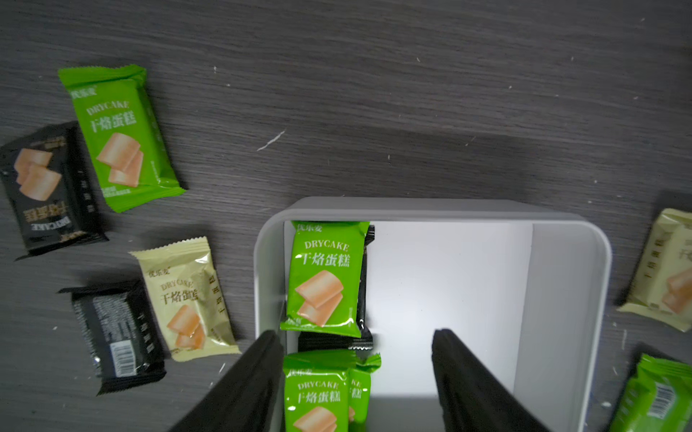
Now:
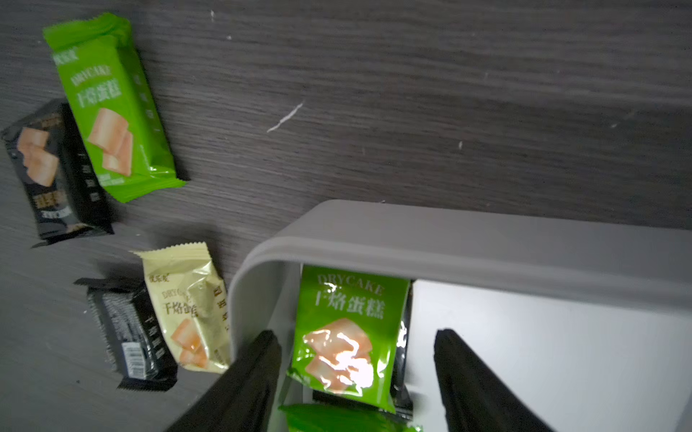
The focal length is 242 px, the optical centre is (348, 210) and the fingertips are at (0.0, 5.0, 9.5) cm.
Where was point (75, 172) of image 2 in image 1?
[75, 186]
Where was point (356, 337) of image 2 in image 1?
[333, 282]
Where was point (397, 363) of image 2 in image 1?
[360, 296]
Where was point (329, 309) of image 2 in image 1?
[313, 265]
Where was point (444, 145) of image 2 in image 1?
[379, 158]
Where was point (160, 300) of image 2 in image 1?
[158, 293]
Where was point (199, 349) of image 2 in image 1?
[196, 331]
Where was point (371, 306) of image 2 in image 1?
[341, 259]
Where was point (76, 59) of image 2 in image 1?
[94, 95]
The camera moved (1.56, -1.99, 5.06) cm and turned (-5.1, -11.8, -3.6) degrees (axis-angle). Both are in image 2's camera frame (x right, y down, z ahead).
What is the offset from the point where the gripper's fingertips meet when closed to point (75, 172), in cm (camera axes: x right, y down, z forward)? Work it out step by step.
In image 1: (75, 186)
Lens distortion: small
With the camera's turn undone = (75, 186) rotated by (5.1, 11.8, 3.6) degrees = (167, 157)
Disparity in x = 167 - 75 = 92 px
Pixels from centre = 167 - 348 = -181 px
Depth = (focal length · move right - pixels from centre · move ahead) / disparity = (242 · 1.56 - (-181) · 5.06) / 92 = (377.52 - (-915.86)) / 92 = 1293.38 / 92 = 14.1 cm
Right of the camera = (x - centre x) · depth / focal length = (75 - 348) · 14.1 / 242 = -15.9 cm
Down from the camera = (y - centre y) · depth / focal length = (172 - 210) · 14.1 / 242 = -2.2 cm
Offset = (right, down, depth) - fingertips = (-15.9, -2.2, 14.1) - (0.0, 5.0, 9.5) = (-15.9, -7.2, 4.6) cm
Would closing now pinch that exact spot? no
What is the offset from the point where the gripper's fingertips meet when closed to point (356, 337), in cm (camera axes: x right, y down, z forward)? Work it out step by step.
In image 1: (333, 282)
Lens distortion: small
With the camera's turn undone = (333, 282) rotated by (5.1, 11.8, 3.6) degrees = (379, 260)
Disparity in y = 260 - 337 = -77 px
Pixels from centre = 260 - 210 = 50 px
Depth = (focal length · move down - pixels from centre · move ahead) / disparity = (242 · (-1.99) - 50 · 5.06) / (-77) = (-481.58 - 253) / (-77) = -734.58 / (-77) = 9.5 cm
Right of the camera ≈ 0.3 cm
Down from the camera ≈ 4.7 cm
Offset = (right, down, depth) - fingertips = (0.3, 4.7, 9.5) - (0.0, 5.0, 9.5) = (0.3, -0.3, 0.0) cm
Would closing now pinch that exact spot? yes
